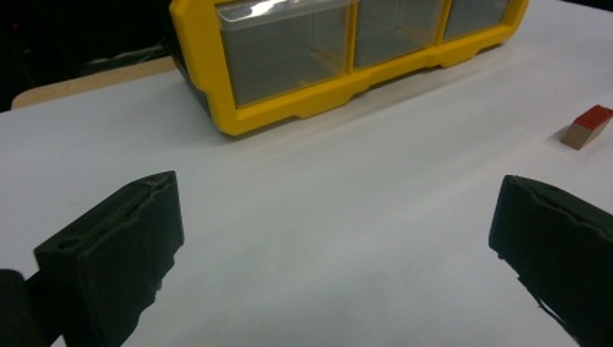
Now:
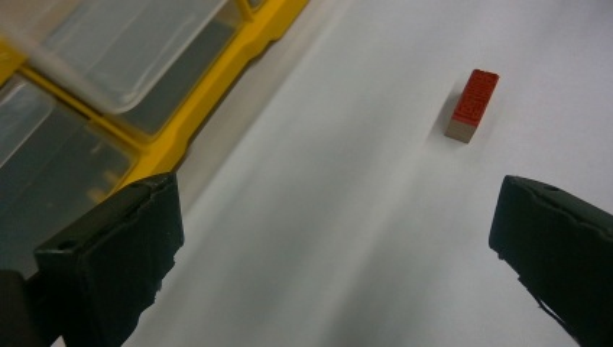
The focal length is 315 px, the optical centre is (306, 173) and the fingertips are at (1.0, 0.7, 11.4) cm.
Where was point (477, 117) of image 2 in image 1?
[596, 124]
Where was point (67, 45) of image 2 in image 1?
out of view
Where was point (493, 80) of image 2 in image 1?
[610, 113]
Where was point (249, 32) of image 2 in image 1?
[433, 50]
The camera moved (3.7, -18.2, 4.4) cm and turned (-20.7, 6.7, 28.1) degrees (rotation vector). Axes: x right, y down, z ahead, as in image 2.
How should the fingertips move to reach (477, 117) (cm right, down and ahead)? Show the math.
Same point in image 1: (596, 124)
Lens distortion: small
Without the rotation = (596, 124) rotated by (20.7, -6.7, -28.1) degrees = (497, -137)
Parallax in y = -137 - 117 = -254 px
Pixels from centre = -137 - 173 = -310 px
Depth = (focal length * move down - pixels from centre * move ahead) / parallax = (315 * (-18.2) - (-310) * 4.4) / (-254) = (-5733 - (-1364)) / (-254) = -4369 / (-254) = 17.2 cm
Right of the camera = (x - centre x) * depth / focal length = (477 - 306) * 17.2 / 315 = 9.3 cm
Down from the camera = (y - centre y) * depth / focal length = (117 - 173) * 17.2 / 315 = -3.1 cm
From the fingertips = (right, down, depth) - fingertips = (9.3, -3.1, 17.2) - (1.0, 0.7, 11.4) = (8.3, -3.8, 5.8) cm
Between the fingers? no
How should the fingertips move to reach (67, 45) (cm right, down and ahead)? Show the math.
Same point in image 1: out of view, so can't triangulate
Estimated depth: about 13.6 cm
Right of the camera: about -10.5 cm
Down from the camera: about -5.6 cm
From the fingertips = (right, down, depth) - fingertips = (-10.5, -5.6, 13.6) - (1.0, 0.7, 11.4) = (-11.5, -6.3, 2.2) cm
Between the fingers? no
